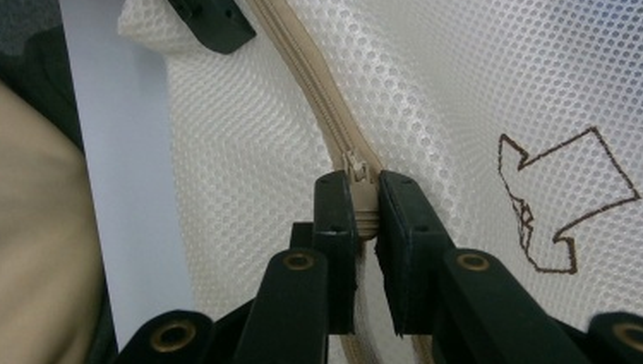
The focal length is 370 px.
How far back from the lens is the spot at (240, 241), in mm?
125 millimeters

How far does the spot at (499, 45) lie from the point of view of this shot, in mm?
172 millimeters

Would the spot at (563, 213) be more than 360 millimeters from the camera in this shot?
no

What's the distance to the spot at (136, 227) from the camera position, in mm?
173 millimeters

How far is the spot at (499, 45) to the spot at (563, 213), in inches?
3.2 inches

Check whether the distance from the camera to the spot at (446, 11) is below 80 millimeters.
no

